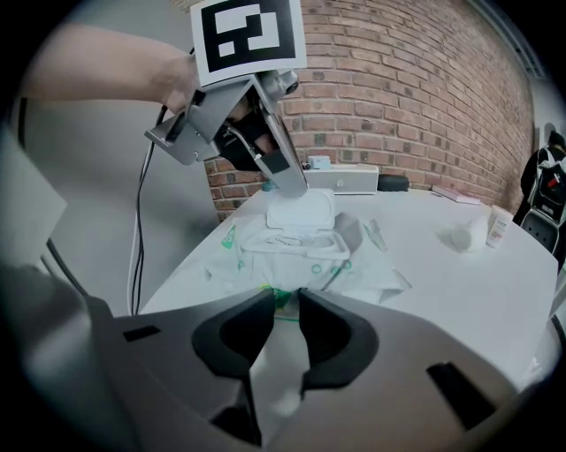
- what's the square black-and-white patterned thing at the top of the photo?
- It's a fiducial marker tag mounted on the hand-held gripper.
- What is the depth value of pixel 187,290 in centimeters?
- 12.3 cm
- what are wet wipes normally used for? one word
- Cleaning
- How far is pixel 320,244 from me, looking through this camera in centimeters?
- 13.7 cm
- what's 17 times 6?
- 17 times 6 is 102.
- How far away does the spot at 376,265 sit from the point where this was shot in centimeters?
- 9.2 cm
- Camera distance of the lid at 300,209 in centimeters?
- 15.9 cm
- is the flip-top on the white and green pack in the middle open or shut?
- It's open, with the lid flipped up.
